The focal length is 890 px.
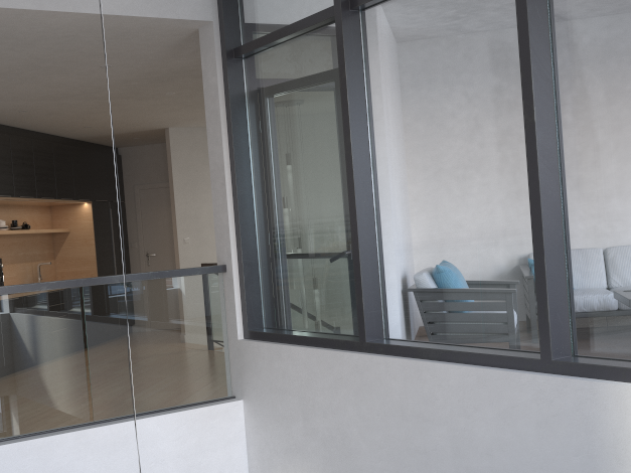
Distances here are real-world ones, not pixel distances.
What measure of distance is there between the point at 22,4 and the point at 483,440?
138 inches

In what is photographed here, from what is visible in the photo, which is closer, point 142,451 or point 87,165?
point 142,451

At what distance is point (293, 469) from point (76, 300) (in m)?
1.68

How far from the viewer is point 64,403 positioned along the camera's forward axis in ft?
17.3

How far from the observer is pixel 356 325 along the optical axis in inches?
201

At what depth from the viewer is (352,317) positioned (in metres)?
5.13

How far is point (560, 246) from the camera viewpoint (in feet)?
12.8

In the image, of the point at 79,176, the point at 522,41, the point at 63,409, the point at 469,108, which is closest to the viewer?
the point at 522,41

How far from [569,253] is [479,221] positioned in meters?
0.52

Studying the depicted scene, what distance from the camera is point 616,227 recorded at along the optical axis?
146 inches

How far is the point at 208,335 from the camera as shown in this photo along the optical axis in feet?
19.2

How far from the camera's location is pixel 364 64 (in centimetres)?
489

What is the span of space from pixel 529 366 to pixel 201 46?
127 inches

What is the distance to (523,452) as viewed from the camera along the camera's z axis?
394 cm

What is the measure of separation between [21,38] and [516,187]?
3.49 meters

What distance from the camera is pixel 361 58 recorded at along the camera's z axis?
4.90 metres

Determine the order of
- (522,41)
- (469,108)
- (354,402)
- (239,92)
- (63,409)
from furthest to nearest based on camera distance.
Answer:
(239,92)
(63,409)
(354,402)
(469,108)
(522,41)

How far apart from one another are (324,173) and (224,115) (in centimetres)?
99

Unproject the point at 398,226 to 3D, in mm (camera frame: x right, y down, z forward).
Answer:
(432, -50, 4765)

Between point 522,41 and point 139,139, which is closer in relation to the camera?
point 522,41

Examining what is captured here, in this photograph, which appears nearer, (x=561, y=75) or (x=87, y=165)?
(x=561, y=75)

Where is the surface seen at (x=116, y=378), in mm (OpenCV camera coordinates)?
(-1240, 887, 5459)

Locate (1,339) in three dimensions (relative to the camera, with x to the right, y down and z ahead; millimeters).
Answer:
(-1825, 600, 5053)
